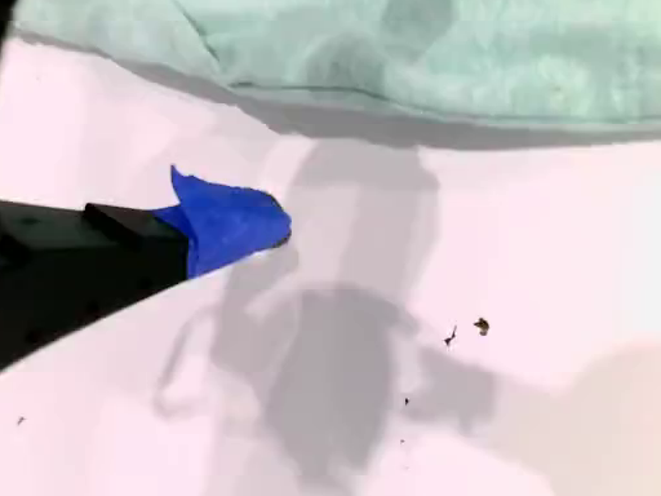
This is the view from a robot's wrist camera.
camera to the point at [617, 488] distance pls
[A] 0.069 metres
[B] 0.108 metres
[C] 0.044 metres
[B]

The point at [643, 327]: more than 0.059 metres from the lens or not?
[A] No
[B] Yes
[B]

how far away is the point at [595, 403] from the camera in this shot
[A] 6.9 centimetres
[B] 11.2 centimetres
[B]

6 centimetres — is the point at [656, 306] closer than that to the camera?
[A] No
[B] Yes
[A]

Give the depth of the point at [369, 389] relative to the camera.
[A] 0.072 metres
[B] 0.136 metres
[B]

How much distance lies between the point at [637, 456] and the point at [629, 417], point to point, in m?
0.007 metres

